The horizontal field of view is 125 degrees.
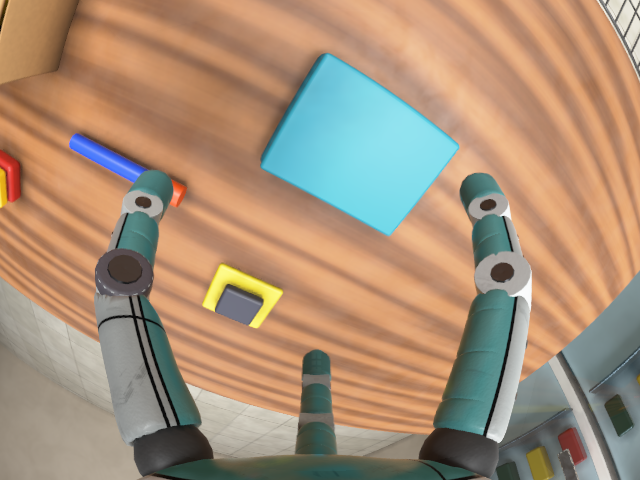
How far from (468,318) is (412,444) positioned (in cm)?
336.0

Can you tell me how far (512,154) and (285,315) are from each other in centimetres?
32.2

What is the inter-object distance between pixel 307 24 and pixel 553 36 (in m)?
0.240

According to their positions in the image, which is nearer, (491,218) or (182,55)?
(491,218)

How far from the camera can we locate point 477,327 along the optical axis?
5.5 centimetres

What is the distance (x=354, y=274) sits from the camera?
1.069ft

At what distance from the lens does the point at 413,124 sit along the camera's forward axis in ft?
0.690

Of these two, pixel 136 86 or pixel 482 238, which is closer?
pixel 482 238

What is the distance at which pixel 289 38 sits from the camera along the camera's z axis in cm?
19.5

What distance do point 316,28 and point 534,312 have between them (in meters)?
0.493

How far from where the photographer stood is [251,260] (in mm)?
314

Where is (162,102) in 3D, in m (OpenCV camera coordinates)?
(-0.141, -0.123, 0.217)

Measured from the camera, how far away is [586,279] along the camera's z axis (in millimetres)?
349

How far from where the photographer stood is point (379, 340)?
1.295 feet

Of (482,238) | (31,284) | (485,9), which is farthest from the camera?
(31,284)

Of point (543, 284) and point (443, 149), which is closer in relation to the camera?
point (443, 149)

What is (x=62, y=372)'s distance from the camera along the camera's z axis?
2.108 metres

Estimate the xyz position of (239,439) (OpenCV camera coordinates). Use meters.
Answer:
(-0.873, 2.163, 2.599)

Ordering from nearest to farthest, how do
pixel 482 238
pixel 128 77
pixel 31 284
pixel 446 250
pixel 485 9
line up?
pixel 482 238, pixel 485 9, pixel 128 77, pixel 446 250, pixel 31 284

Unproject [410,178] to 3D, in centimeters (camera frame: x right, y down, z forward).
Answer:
(7.6, -5.2, 23.6)

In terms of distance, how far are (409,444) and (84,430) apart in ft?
12.500

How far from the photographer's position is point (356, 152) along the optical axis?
0.734 ft

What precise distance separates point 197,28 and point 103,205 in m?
0.217
